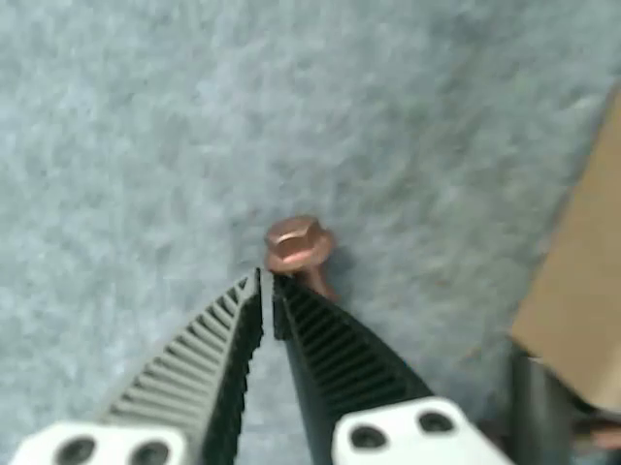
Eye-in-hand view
Which one's nearer, pixel (271, 38) or the dark sleeve at (539, 408)?
Pixel (271, 38)
How far do you reckon the copper bolt at (299, 245) is from pixel (271, 38)?
Roughly 0.050 meters
What distance is pixel (69, 176) from the camera at?
Roughly 0.113 meters
What's the z-distance of the copper bolt at (299, 245) from the camera?
Roughly 0.107 meters
